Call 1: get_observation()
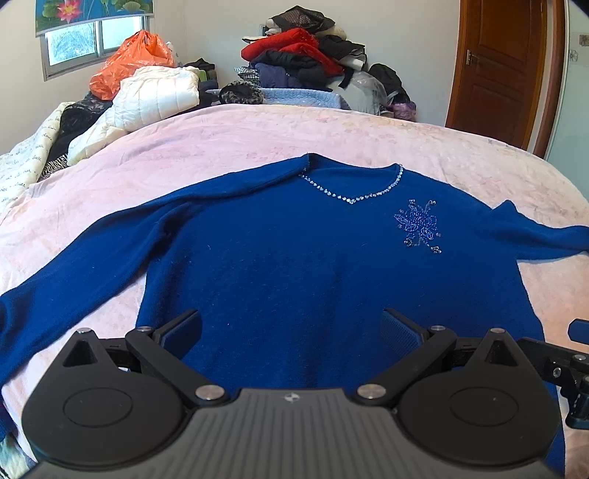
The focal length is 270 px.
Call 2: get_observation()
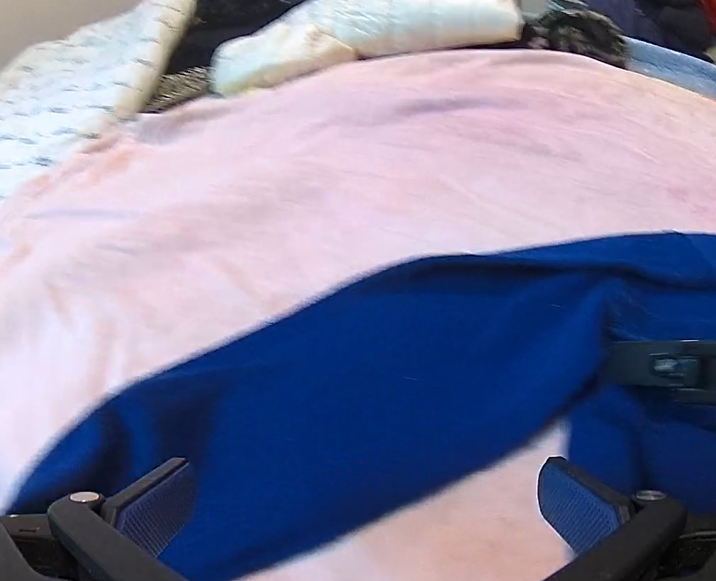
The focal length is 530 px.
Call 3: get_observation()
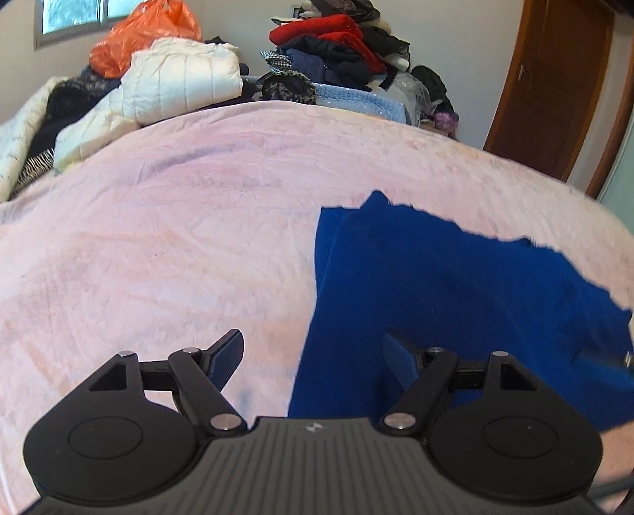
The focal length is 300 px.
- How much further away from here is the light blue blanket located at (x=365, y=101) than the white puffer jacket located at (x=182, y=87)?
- 12.5 in
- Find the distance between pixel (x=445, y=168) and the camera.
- 19.1 in
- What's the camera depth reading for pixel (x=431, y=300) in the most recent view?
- 8.7 in
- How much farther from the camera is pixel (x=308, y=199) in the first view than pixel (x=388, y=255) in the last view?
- 3.9 in
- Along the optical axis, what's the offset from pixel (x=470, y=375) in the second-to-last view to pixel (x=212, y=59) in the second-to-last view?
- 21.7 in
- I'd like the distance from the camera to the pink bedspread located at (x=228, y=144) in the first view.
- 20.2 in
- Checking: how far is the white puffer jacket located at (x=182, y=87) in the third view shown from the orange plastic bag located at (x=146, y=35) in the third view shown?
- 13.5 in
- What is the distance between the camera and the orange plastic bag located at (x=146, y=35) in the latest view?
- 22.0 in
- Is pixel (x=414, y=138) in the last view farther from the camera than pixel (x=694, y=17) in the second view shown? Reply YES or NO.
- NO
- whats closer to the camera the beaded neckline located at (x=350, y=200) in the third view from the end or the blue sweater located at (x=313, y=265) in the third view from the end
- The blue sweater
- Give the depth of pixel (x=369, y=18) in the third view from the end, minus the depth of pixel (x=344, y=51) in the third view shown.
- 13.3 in
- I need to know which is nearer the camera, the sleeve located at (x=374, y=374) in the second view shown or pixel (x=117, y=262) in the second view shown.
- The sleeve located at (x=374, y=374) in the second view shown
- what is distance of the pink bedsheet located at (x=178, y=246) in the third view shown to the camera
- 10.1 in
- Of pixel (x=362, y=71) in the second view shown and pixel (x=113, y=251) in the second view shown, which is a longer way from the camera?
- Pixel (x=362, y=71) in the second view shown
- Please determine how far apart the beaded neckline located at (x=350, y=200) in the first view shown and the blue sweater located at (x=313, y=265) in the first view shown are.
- 5.2 in
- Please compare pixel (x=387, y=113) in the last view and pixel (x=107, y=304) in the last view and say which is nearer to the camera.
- Pixel (x=107, y=304) in the last view
